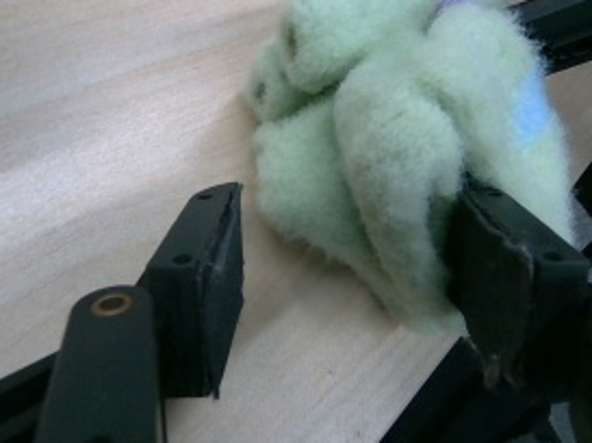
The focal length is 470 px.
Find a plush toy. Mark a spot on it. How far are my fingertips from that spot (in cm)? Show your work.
Where the fingertips would meet: pixel (350, 216), depth ≈ 11.4 cm
Plush toy: pixel (395, 92), depth ≈ 9.5 cm
Ahead = object depth - fingertip depth = 9.5 - 11.4 = -1.9 cm
Right of the fingertips ≈ 0.8 cm
Down from the fingertips ≈ -2.6 cm
Straight-line distance = sqrt(ahead^2 + right^2 + down^2) = sqrt((-1.9)^2 + 0.8^2 + (-2.6)^2) = 3.3 cm
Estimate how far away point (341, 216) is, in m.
0.104
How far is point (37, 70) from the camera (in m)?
0.106
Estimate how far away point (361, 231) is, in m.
0.106
